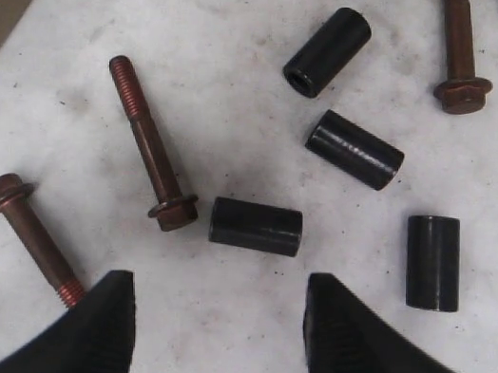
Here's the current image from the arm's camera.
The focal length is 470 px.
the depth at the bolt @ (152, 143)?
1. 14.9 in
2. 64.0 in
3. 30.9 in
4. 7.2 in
4. 7.2 in
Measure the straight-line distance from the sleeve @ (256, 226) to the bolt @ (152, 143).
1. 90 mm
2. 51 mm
2. 51 mm
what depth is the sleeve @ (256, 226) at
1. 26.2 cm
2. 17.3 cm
2. 17.3 cm
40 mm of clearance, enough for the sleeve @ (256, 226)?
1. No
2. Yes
2. Yes
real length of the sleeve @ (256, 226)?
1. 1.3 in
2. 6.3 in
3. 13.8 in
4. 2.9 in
1. 1.3 in
